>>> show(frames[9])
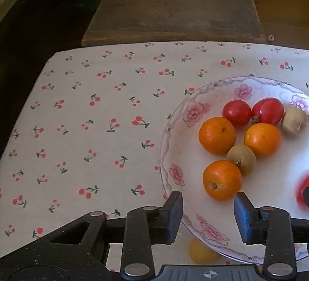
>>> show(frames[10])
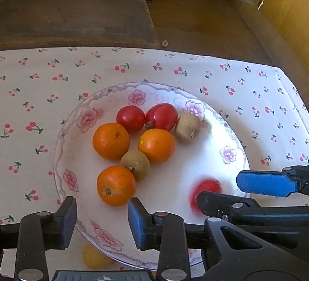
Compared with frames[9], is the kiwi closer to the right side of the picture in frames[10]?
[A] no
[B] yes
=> A
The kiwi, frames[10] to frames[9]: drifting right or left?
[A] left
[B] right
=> B
